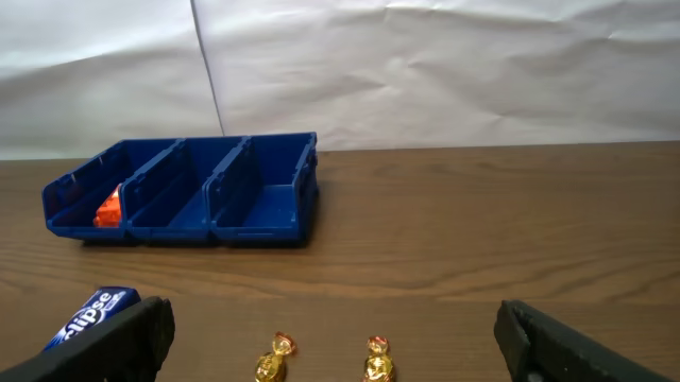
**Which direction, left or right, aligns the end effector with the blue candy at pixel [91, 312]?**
left

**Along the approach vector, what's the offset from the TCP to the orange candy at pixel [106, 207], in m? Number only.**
0.283

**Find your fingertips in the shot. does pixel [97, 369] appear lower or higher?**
lower

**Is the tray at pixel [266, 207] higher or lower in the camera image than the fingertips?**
higher

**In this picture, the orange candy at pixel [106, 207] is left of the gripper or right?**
left

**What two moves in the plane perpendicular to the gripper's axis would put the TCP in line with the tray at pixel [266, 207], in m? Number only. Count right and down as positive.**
[-0.103, 0.164]

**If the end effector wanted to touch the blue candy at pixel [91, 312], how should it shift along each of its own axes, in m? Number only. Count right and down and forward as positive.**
[-0.214, 0.156, 0.135]

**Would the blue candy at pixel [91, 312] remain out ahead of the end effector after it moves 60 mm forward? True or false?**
true

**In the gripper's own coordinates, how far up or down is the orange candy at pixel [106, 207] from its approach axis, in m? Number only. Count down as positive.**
0.139

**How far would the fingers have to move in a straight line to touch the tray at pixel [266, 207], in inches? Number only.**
15.0

